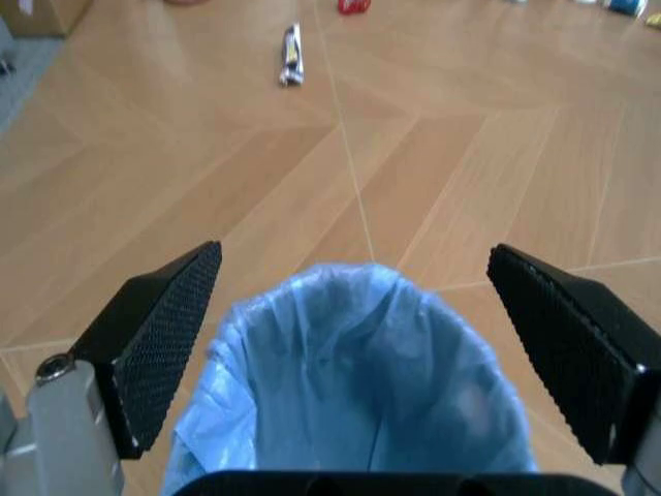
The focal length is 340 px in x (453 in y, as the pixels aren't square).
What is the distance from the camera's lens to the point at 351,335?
0.32 m

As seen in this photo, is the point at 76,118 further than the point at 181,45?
No

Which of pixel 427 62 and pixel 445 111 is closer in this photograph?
pixel 445 111

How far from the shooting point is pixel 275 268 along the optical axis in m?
0.60

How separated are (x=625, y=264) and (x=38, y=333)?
1039 millimetres

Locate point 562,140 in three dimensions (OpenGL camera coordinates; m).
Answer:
(0.592, 0.205, -0.822)

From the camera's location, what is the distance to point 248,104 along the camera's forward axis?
867 mm

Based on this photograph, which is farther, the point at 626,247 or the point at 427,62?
the point at 427,62

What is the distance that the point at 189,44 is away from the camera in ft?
3.36

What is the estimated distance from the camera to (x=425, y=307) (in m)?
0.28

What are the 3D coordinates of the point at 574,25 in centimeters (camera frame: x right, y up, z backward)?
(88.9, 59.9, -117.0)

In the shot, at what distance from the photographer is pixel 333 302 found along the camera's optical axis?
12.19 inches

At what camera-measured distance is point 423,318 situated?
285 mm

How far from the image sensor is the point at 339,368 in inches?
13.18

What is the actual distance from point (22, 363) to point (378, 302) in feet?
1.81

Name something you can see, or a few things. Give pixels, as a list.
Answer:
- bin (360, 383)

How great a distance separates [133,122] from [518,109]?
1000mm

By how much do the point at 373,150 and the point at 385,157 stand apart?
0.03 m
